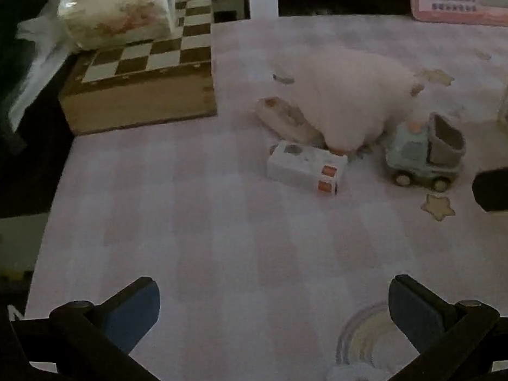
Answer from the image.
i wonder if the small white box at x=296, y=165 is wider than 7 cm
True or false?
False.
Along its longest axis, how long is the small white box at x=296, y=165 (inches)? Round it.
It's 2 in long.
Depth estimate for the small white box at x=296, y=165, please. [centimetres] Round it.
Roughly 30 cm from the viewpoint.
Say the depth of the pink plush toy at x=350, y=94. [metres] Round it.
Somewhere near 0.30 m.
